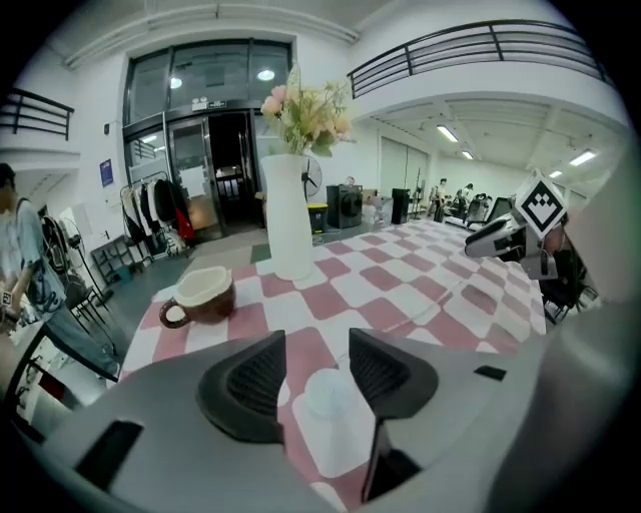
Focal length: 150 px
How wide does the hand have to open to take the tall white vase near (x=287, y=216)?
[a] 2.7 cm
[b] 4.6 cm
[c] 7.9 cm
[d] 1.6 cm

[c] 7.9 cm

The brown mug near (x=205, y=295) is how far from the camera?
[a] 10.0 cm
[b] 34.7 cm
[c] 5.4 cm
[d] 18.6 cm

[d] 18.6 cm

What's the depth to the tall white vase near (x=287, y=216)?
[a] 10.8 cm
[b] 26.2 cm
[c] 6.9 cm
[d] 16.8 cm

[b] 26.2 cm

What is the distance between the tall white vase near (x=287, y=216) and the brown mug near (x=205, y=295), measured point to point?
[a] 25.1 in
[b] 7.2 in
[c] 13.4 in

[b] 7.2 in

